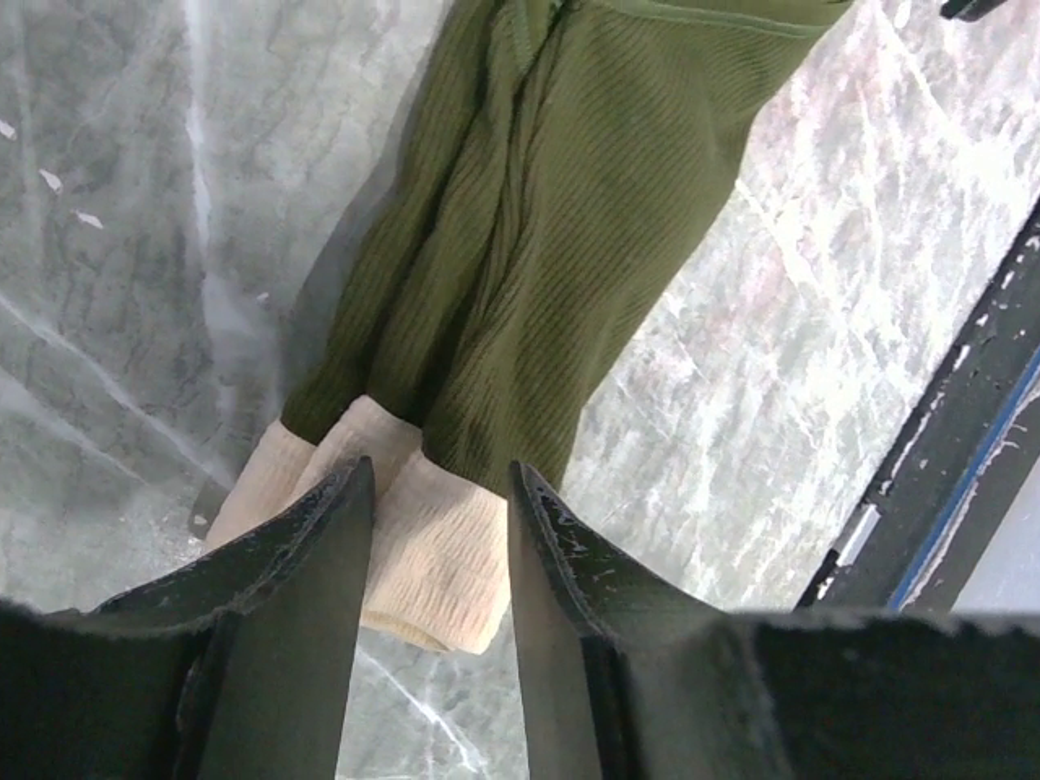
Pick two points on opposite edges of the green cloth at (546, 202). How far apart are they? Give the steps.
Actual size ~ 7.6 cm
Opposite edges: (412, 122), (671, 278)
Size in pixels = sqrt((671 - 412)**2 + (278 - 122)**2) = 302 px
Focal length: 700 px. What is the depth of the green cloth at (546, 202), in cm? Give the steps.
Depth = focal length * actual size / size in pixels = 700 * 7.6 / 302 = 17.6 cm
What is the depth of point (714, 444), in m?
0.240
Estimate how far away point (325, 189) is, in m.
0.152
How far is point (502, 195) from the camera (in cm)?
15.6
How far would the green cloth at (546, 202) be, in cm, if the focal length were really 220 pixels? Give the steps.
Depth = focal length * actual size / size in pixels = 220 * 7.6 / 302 = 5.5 cm
